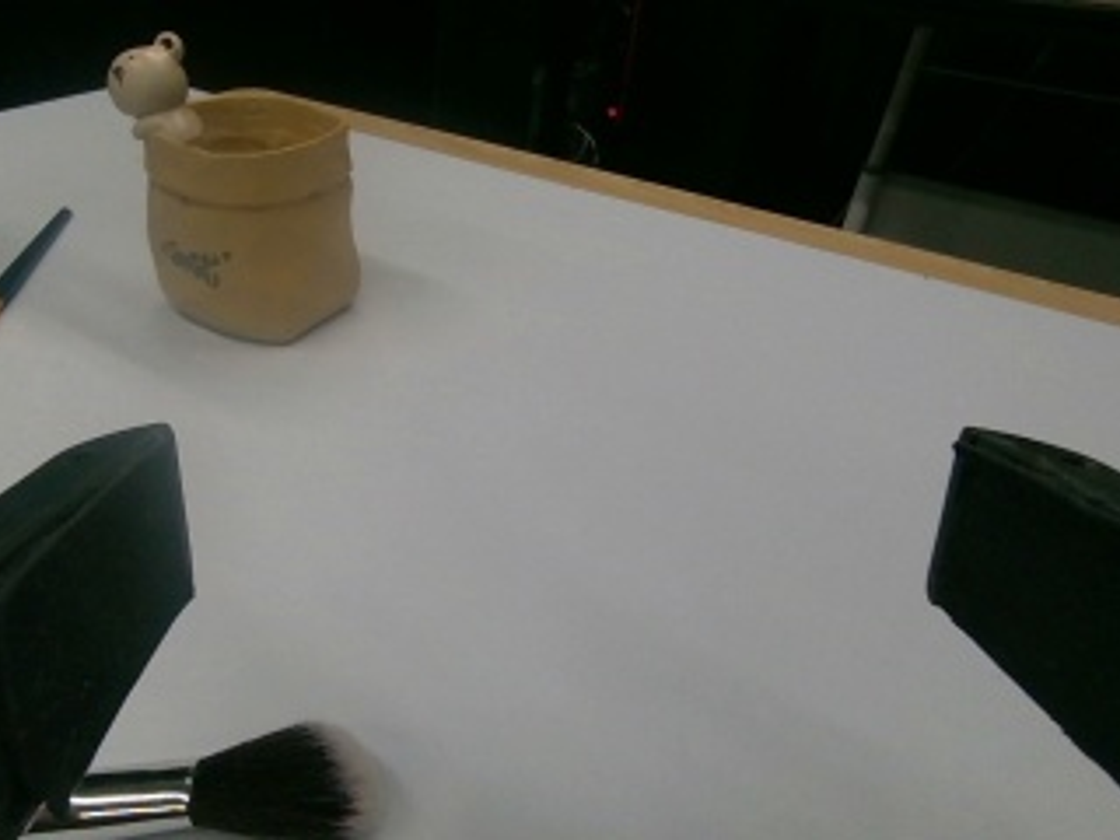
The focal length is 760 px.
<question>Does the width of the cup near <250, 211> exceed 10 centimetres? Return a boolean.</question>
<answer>False</answer>
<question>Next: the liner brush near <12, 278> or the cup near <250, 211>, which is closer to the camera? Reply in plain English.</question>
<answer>Of the liner brush near <12, 278> and the cup near <250, 211>, the camera is closer to the cup.</answer>
